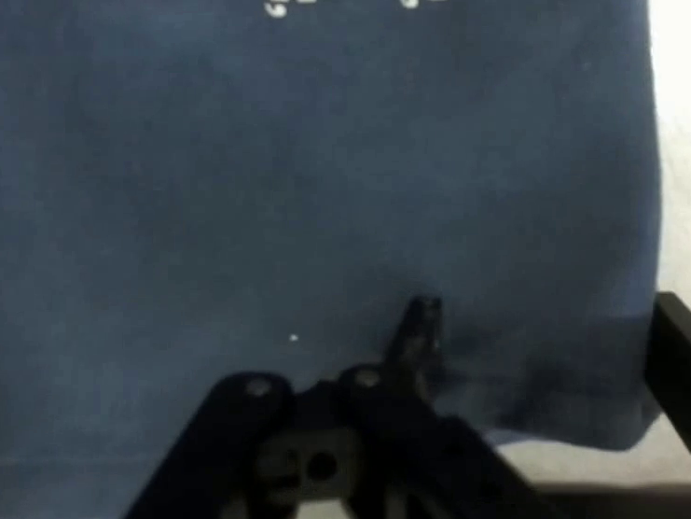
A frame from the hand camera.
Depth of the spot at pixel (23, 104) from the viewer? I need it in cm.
Its depth is about 14.4 centimetres.

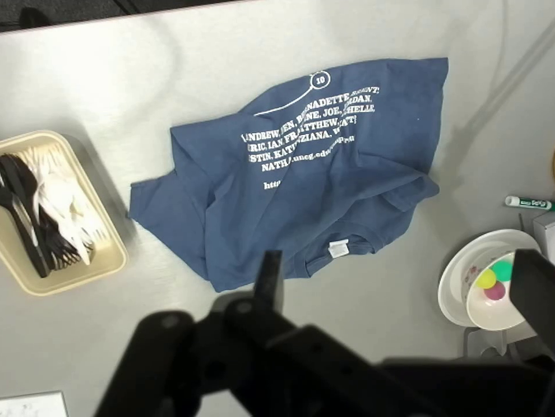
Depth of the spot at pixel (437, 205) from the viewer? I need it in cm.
Its depth is about 75.0 centimetres.

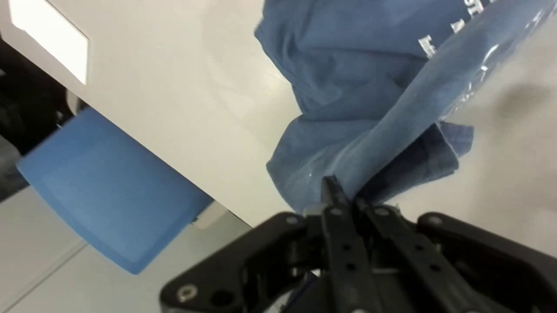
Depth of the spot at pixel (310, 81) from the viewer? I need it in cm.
Its depth is about 35.5 centimetres.

